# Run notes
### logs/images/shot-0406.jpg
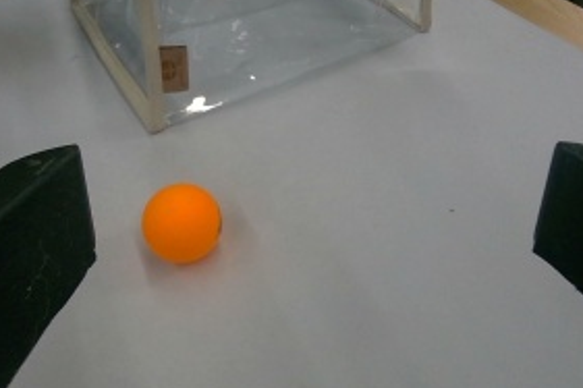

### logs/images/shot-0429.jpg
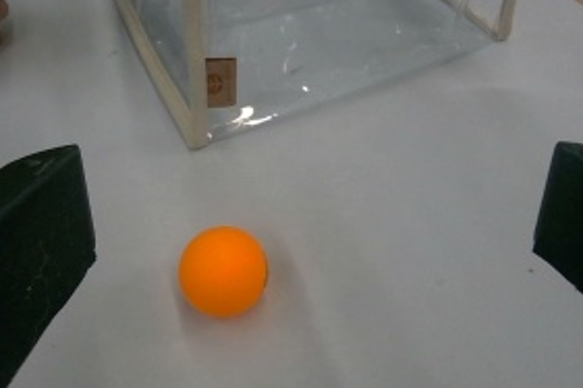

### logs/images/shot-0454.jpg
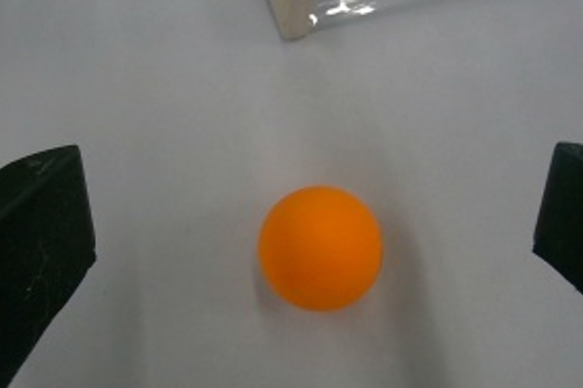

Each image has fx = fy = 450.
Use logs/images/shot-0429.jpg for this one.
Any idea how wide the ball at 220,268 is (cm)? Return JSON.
{"result_cm": 3.9}
